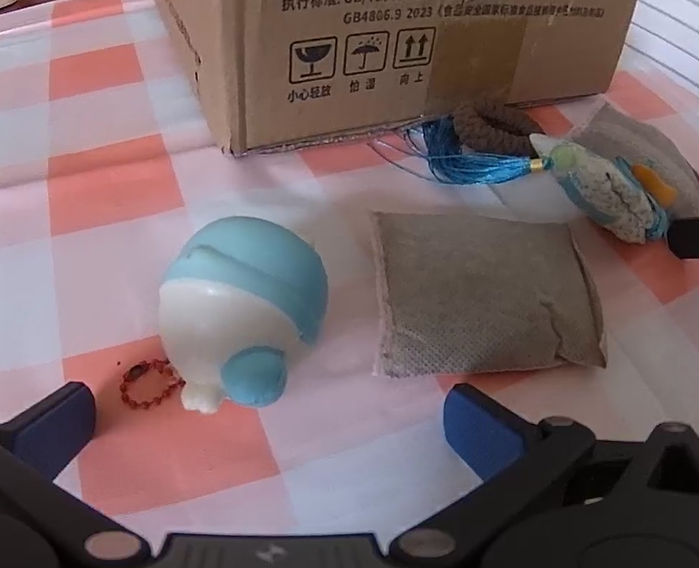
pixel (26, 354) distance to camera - 5.9 inches
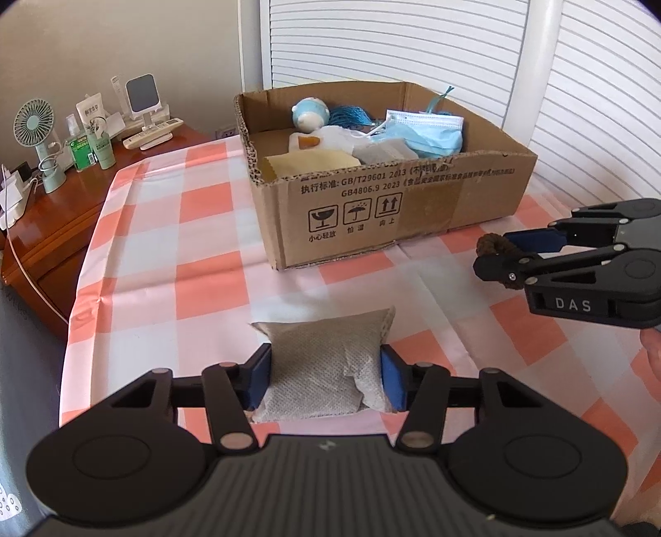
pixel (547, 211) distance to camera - 11.5 inches
